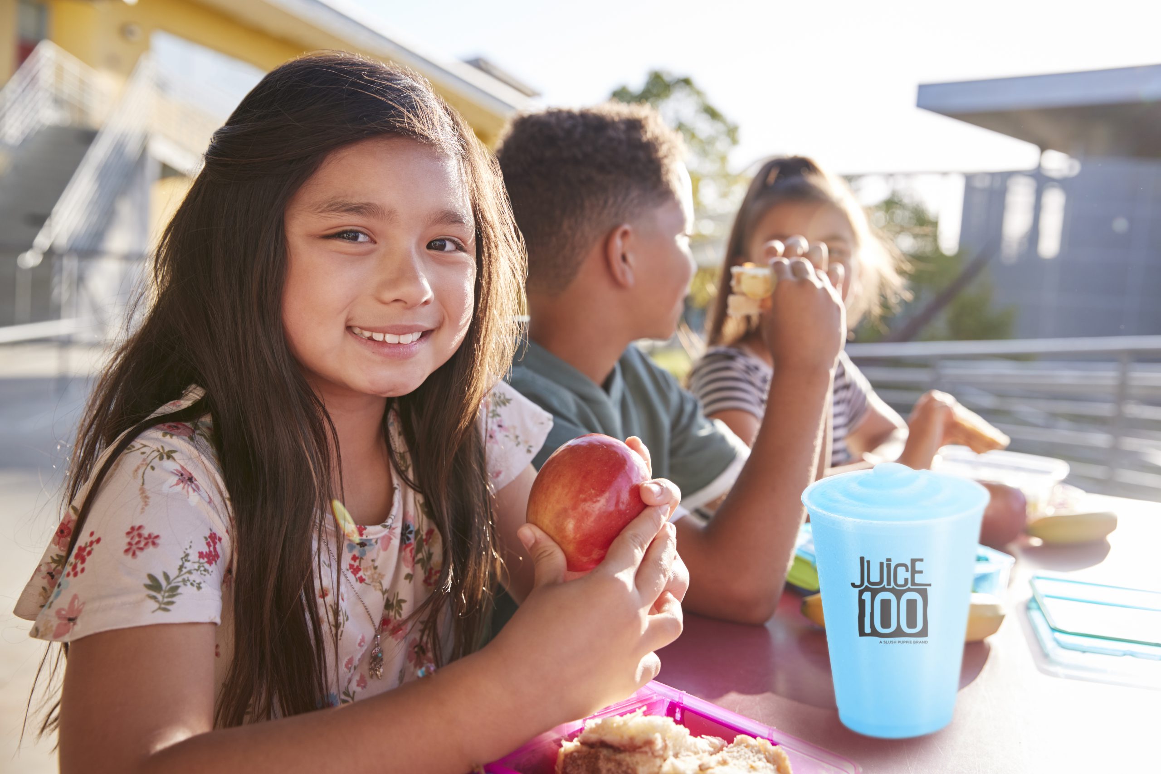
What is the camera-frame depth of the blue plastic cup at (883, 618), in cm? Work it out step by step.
Edges: (894, 464), (894, 738)
True size parallel to the image plane ≈ 29.8 cm
Size in the image = 738 − 464 = 274 px
Focal length ≈ 860 px
Depth = focal length × true size ÷ size in the image = 860 × 29.8 ÷ 274 = 93.5 cm
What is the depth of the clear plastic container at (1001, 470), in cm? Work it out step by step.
Edges: (938, 450), (1048, 504)
True size parallel to the image plane ≈ 29.7 cm
Size in the image = √((1048 − 938)² + (504 − 450)²) = 123 px
Depth = focal length × true size ÷ size in the image = 860 × 29.7 ÷ 123 = 207.7 cm
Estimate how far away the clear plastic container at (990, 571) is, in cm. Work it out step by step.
Edges: (997, 550), (988, 594)
True size parallel to the image plane ≈ 7.3 cm
Size in the image = √((997 − 988)² + (594 − 550)²) = 45 px
Depth = focal length × true size ÷ size in the image = 860 × 7.3 ÷ 45 = 139.5 cm
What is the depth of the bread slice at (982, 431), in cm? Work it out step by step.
Edges: (951, 408), (1009, 444)
True size parallel to the image plane ≈ 16.8 cm
Size in the image = √((1009 − 951)² + (444 − 408)²) = 68 px
Depth = focal length × true size ÷ size in the image = 860 × 16.8 ÷ 68 = 212.5 cm
